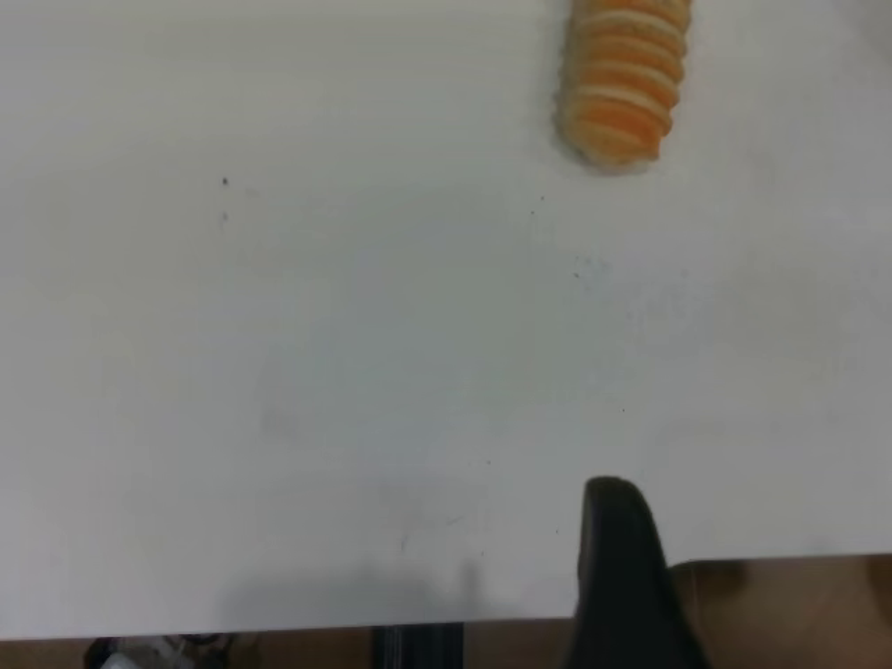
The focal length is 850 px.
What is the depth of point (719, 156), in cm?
49.1
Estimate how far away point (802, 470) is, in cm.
44.9
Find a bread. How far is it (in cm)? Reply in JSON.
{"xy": [623, 73], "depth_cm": 45.4}
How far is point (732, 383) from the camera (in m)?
0.46
